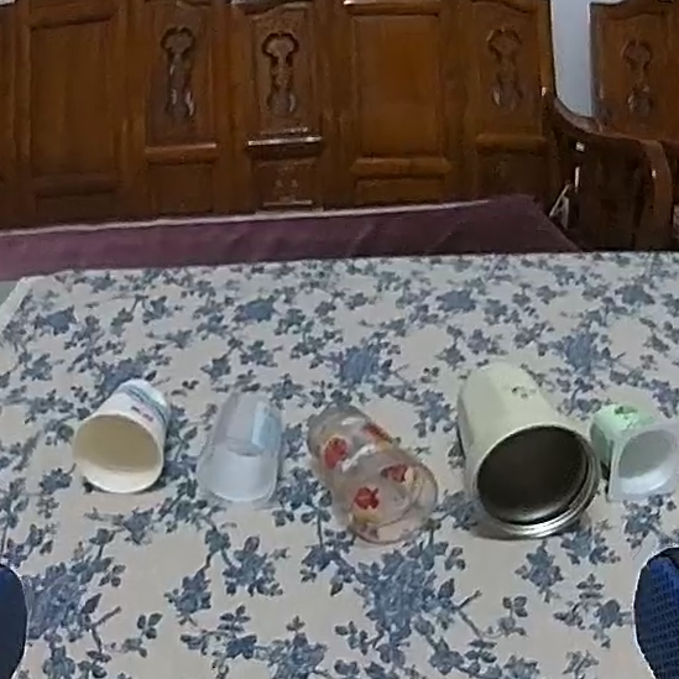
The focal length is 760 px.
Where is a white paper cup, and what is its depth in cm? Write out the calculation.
Position in the image: (118, 447)
Opposite edges: (97, 410), (159, 475)
Apparent size = sqrt((159 - 97)^2 + (475 - 410)^2) = 90 px
Actual size: about 6.8 cm
Distance from the camera = focal length * actual size / apparent size = 760 * 6.8 / 90 = 57.4 cm
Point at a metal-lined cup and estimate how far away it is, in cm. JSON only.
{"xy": [529, 464], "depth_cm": 52.1}
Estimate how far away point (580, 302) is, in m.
0.875
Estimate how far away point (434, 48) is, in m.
1.545
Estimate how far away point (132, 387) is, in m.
0.607
